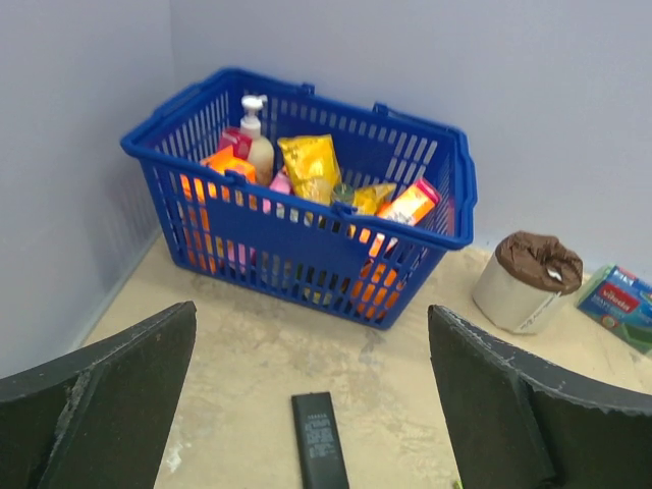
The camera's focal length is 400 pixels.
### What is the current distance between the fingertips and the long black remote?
Looks like 32.8 cm.

